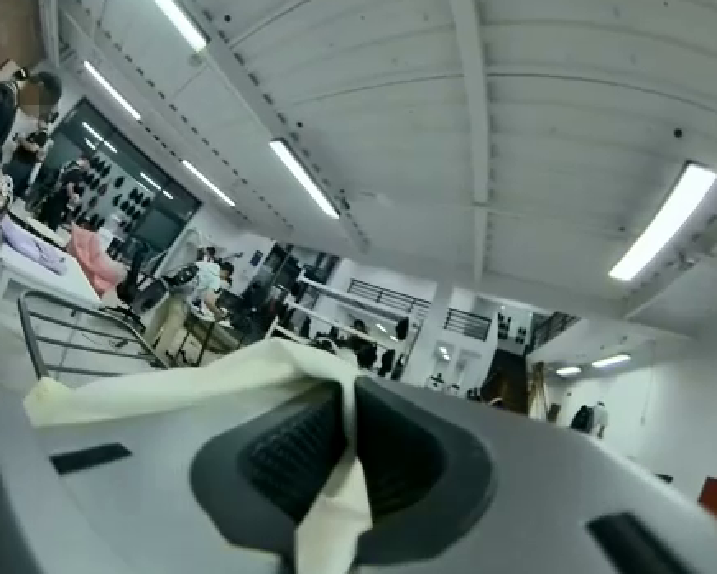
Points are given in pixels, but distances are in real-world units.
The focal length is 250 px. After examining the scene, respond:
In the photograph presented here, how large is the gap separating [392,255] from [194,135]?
12.385ft

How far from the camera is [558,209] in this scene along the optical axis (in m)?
1.718

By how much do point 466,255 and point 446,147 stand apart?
177.9cm

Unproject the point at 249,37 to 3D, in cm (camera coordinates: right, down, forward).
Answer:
(-88.0, -194.6, 127.9)

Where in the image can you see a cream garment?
(319, 522)

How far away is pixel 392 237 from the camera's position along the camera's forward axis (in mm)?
3614

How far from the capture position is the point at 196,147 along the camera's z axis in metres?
3.235

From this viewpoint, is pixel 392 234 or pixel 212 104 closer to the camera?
pixel 212 104

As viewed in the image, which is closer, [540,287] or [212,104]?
[212,104]

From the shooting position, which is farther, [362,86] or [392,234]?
[392,234]

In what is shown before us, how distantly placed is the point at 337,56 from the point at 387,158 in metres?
1.011

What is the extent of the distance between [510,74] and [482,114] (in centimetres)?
30.0

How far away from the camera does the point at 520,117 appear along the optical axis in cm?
119.7

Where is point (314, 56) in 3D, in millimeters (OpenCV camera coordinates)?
(-323, -1670, 1342)

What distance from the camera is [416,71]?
1.218 metres

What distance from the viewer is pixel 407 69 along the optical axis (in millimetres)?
1230

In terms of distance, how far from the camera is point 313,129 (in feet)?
6.943

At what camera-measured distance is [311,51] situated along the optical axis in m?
1.310
